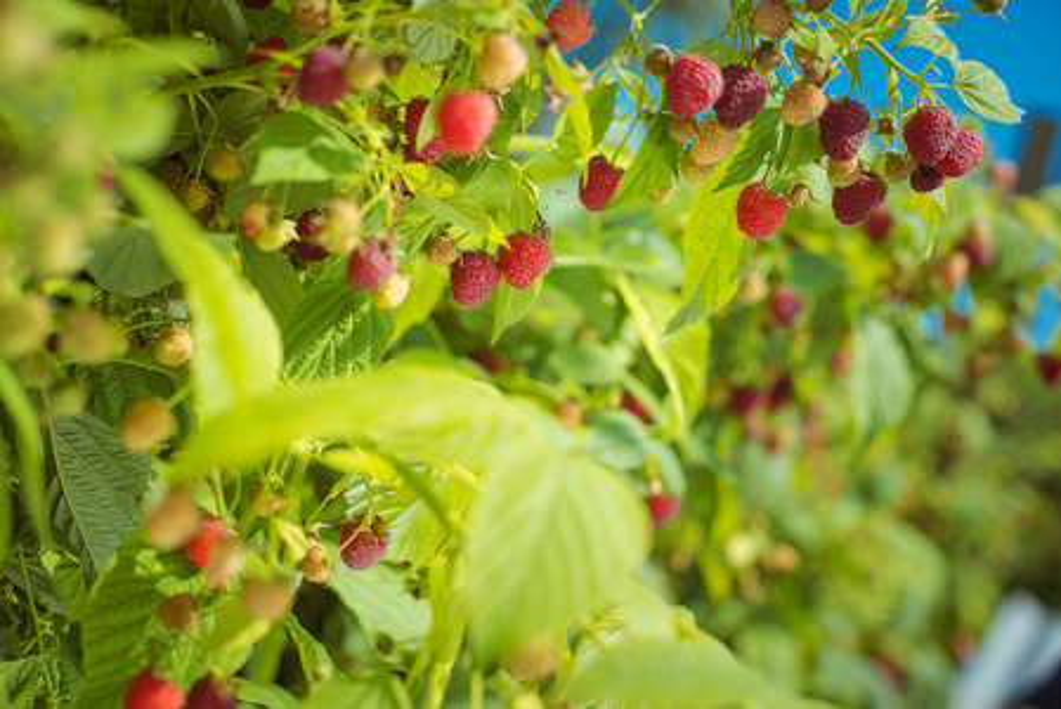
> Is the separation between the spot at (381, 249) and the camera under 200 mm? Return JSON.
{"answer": false}
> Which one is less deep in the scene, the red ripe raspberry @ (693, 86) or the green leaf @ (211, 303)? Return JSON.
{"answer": "green leaf"}
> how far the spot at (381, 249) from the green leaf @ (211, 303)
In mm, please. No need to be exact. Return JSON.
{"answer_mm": 114}
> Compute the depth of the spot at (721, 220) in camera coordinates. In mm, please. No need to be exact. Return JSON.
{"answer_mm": 558}
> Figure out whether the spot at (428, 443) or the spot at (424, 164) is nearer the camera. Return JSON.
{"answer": "spot at (428, 443)"}
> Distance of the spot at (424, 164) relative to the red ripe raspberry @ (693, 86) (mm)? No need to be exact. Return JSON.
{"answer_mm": 101}
